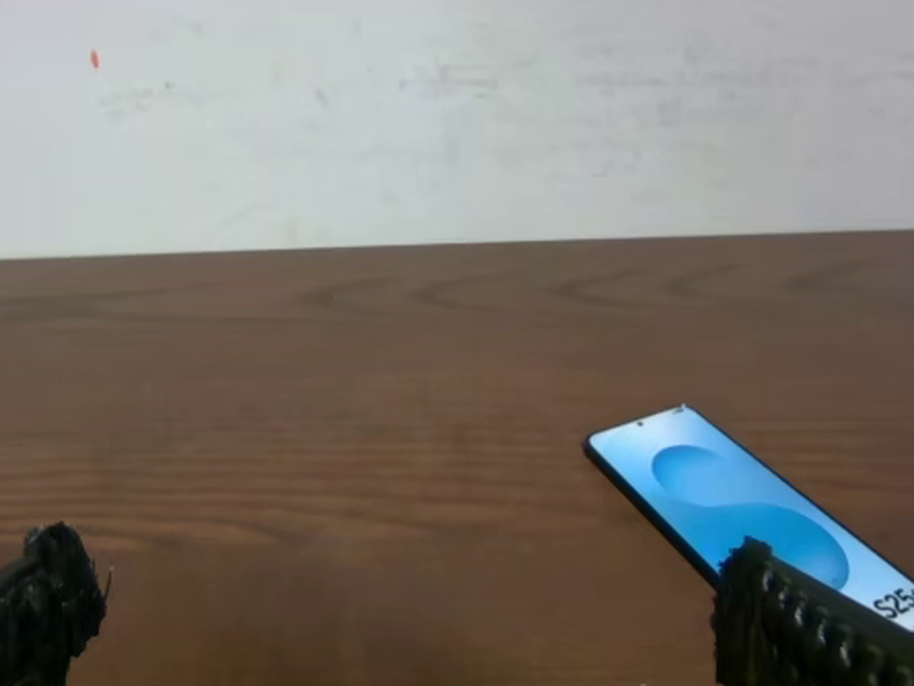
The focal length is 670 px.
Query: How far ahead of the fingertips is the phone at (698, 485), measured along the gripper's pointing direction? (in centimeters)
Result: 20.0 centimeters more.
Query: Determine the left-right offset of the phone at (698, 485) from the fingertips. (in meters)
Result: Probably 0.147 meters to the right.
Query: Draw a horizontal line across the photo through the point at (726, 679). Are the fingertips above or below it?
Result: The fingertips appear above the point at (726, 679) in the photo.
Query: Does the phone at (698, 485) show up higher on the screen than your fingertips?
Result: Yes.
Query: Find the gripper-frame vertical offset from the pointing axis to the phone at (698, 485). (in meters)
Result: Move 0.135 meters down.
